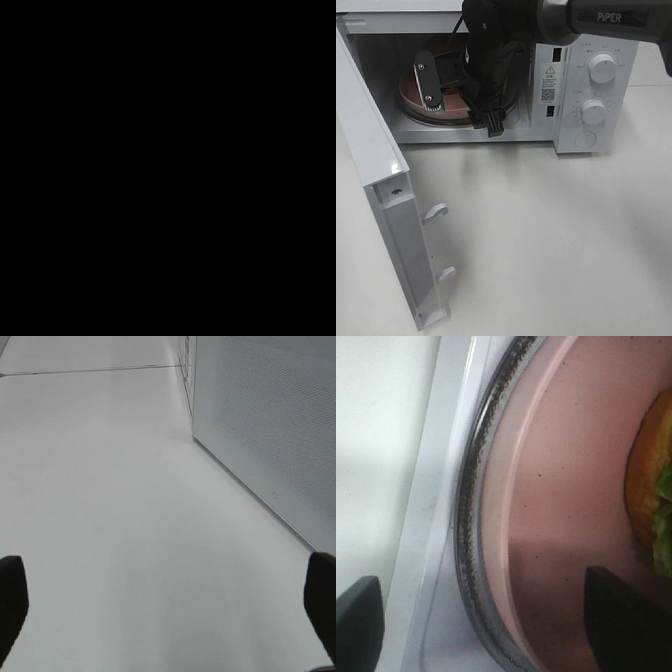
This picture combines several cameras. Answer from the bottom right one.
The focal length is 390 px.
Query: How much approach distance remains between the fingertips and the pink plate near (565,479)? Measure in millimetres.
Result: 65 millimetres more.
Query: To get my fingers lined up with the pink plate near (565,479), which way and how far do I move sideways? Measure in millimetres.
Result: 40 millimetres to the right.
